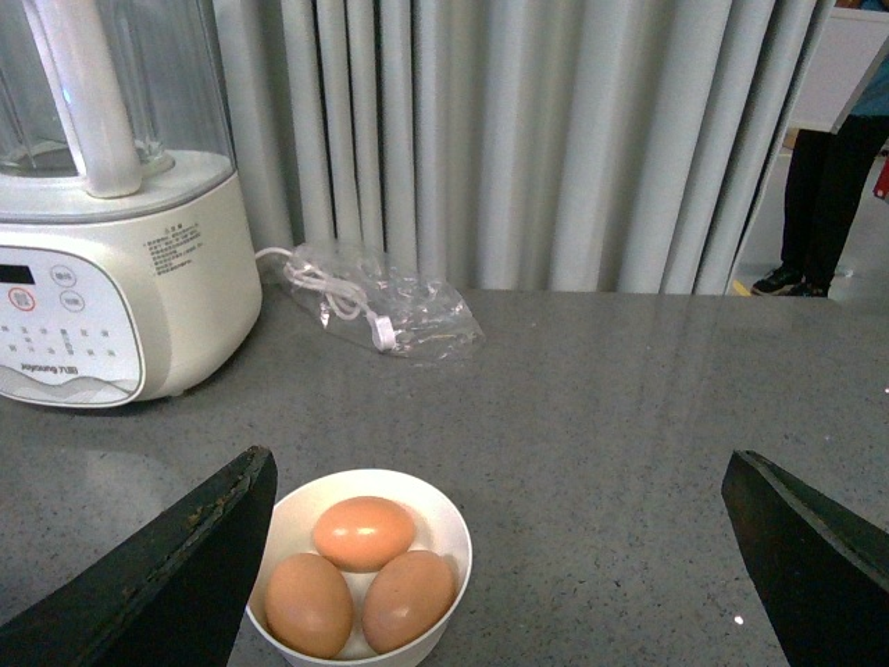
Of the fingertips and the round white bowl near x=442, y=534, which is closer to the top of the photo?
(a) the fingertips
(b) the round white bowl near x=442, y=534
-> a
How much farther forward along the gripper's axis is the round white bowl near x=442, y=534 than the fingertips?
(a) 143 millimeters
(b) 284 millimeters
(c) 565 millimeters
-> a
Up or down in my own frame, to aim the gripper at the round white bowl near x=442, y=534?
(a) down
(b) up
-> a
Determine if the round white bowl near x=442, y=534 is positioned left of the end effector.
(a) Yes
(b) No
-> a
